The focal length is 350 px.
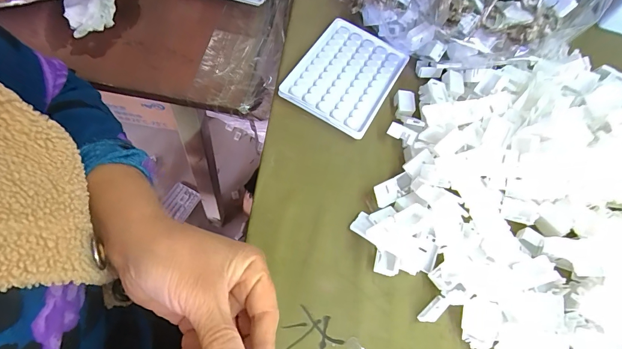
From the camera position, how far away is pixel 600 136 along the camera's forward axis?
0.321m

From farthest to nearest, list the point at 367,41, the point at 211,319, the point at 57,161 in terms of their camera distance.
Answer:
the point at 367,41 > the point at 57,161 > the point at 211,319

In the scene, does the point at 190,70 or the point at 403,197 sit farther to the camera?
the point at 190,70

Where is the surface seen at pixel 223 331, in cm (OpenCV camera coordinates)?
(-5.1, 9.0, 20.1)

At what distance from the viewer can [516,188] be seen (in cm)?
31.8

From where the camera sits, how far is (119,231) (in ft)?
0.742

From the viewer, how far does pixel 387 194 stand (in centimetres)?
31.1

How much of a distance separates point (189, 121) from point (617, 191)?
516 mm

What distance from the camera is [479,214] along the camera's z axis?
312mm

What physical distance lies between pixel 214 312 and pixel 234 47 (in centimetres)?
32.3

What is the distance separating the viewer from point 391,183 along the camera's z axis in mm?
312

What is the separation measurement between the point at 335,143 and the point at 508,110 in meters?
0.163

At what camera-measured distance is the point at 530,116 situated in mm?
323

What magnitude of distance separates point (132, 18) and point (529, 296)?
0.500 metres

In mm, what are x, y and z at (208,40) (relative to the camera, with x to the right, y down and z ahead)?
(-126, -163, 418)

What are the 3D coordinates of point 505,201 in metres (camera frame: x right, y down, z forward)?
(0.169, 0.024, 0.313)

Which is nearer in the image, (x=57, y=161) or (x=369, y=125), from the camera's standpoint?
(x=57, y=161)

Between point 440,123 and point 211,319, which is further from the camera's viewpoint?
point 440,123

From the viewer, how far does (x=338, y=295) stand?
279mm

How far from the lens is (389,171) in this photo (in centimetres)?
32.5

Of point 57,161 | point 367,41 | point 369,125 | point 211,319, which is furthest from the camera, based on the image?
point 367,41

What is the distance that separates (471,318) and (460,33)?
0.856 ft

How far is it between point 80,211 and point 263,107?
8.68 inches
